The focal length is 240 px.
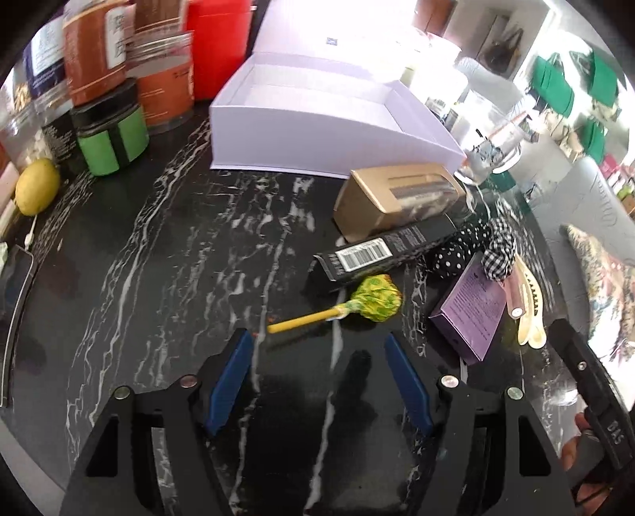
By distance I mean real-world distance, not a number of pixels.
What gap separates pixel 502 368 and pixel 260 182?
0.249 metres

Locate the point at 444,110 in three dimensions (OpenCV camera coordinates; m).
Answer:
(0.267, -0.331, 0.377)

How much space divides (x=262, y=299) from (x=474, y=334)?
0.140m

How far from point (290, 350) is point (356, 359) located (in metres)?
0.038

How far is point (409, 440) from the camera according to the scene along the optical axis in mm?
110

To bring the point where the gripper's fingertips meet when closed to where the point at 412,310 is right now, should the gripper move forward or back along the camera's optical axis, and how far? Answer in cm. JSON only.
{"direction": "forward", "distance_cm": 2.2}

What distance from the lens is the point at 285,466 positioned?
93mm

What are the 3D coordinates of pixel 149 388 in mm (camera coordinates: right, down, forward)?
(-89, 64, 96)

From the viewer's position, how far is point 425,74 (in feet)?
0.921

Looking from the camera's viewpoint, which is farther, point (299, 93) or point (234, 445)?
point (299, 93)

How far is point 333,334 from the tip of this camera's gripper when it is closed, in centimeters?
1.1

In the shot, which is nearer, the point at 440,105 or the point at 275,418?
the point at 275,418

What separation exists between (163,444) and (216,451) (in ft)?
0.100

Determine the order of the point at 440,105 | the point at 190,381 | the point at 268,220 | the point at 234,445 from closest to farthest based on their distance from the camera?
the point at 190,381 < the point at 234,445 < the point at 268,220 < the point at 440,105

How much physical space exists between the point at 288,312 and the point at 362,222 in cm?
7.0

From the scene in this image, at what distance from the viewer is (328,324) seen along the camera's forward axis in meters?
0.137

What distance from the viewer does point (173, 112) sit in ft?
0.604

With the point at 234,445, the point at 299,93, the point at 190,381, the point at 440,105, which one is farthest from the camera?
the point at 440,105

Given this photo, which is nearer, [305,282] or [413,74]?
[305,282]

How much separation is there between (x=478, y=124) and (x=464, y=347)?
0.772 feet

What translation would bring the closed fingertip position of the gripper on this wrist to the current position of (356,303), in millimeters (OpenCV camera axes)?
(21, -17, -5)

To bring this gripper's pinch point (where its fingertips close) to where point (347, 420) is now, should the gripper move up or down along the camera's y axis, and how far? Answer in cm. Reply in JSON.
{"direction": "down", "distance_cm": 4.6}

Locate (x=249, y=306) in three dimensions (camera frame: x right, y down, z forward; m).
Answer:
(-0.037, 0.021, 0.132)

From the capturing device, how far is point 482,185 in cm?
27.5

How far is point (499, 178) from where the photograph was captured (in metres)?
0.318

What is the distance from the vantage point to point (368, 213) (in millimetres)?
138

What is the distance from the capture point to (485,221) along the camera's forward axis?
230mm
